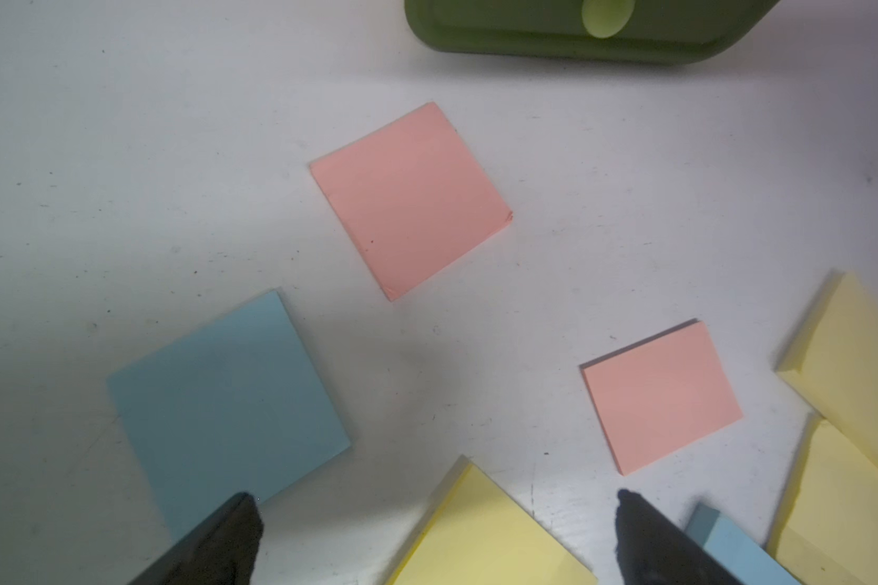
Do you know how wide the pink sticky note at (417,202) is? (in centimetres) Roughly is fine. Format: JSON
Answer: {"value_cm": 8}
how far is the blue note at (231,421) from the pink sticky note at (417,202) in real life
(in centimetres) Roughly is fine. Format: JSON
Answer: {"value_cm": 13}
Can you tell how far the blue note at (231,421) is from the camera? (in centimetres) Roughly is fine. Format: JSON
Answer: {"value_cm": 16}
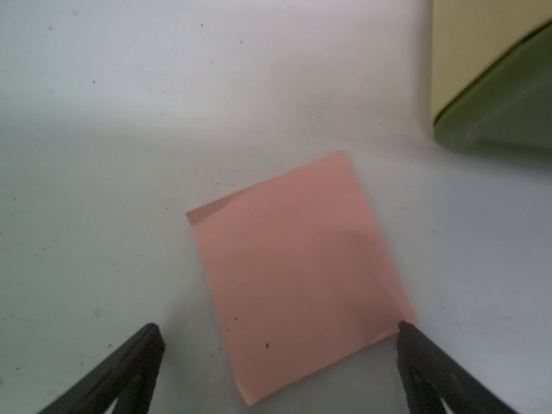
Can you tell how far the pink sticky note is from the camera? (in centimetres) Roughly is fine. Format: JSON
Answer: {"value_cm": 10}
